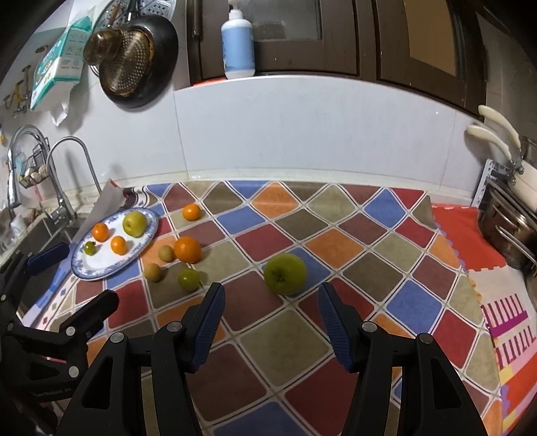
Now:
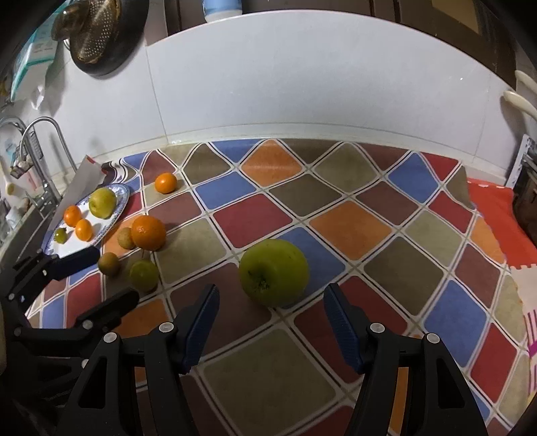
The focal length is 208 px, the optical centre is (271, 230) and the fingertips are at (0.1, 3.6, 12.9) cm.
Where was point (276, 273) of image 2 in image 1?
[289, 272]
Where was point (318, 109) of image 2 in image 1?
[311, 158]
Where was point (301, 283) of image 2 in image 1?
[302, 281]
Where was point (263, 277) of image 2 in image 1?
[280, 275]
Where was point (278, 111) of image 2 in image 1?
[281, 158]
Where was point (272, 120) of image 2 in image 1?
[275, 165]
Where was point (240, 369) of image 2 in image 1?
[265, 336]
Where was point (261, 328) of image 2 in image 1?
[278, 309]
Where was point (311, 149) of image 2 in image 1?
[306, 190]
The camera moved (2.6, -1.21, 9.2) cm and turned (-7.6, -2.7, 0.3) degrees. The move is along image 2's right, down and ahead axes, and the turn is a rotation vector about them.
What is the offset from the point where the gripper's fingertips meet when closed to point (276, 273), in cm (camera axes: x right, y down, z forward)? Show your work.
In image 1: (289, 272)
Lens distortion: small
Without the rotation = (289, 272) rotated by (7.6, 2.7, -0.3) degrees = (299, 244)
Shift in y = 244 - 273 = -29 px
Pixels from centre = 244 - 230 = 14 px
Depth = (focal length * move down - pixels from centre * move ahead) / shift = (208 * (-1.21) - 14 * 9.2) / (-29) = (-251.68 - 128.8) / (-29) = -380.48 / (-29) = 13.1 cm
Right of the camera = (x - centre x) * depth / focal length = (276 - 271) * 13.1 / 208 = 0.3 cm
Down from the camera = (y - centre y) * depth / focal length = (273 - 230) * 13.1 / 208 = 2.7 cm
From the fingertips = (right, down, depth) - fingertips = (0.3, 2.7, 13.1) - (0.1, 3.6, 12.9) = (0.2, -0.9, 0.2) cm
Would the fingertips close on that exact spot? yes
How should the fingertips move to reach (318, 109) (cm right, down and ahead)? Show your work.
In image 1: (311, 158)
Lens distortion: too large to triangulate
Depth ≈ 26.0 cm
Right of the camera ≈ 6.8 cm
Down from the camera ≈ -17.6 cm
From the fingertips = (right, down, depth) - fingertips = (6.8, -17.6, 26.0) - (0.1, 3.6, 12.9) = (6.7, -21.2, 13.1) cm
Would the fingertips close on that exact spot? no
